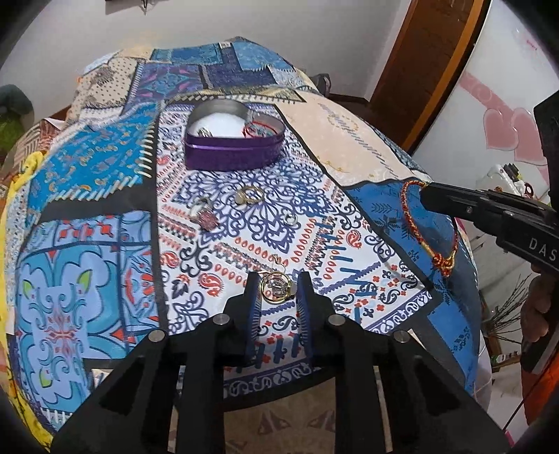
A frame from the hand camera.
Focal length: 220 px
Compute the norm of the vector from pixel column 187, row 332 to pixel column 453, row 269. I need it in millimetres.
Somewhere around 183 millimetres.
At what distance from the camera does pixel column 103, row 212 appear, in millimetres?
133 millimetres from the camera.
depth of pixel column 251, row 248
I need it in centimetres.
Approximately 14.2 centimetres.
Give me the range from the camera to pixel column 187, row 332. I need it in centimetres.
Roughly 7.0 centimetres.
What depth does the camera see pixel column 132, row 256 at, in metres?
Roughly 0.128 metres from the viewpoint.
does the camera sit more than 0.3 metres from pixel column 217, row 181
No.
